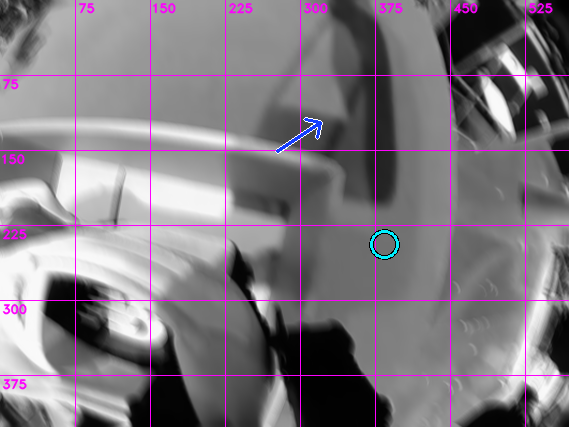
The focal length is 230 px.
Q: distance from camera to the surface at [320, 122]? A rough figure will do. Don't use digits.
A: Two hundred seventy-six millimetres
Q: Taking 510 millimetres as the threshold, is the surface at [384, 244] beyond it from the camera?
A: No
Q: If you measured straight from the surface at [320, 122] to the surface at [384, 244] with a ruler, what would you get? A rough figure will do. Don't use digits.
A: One hundred eighty-four millimetres
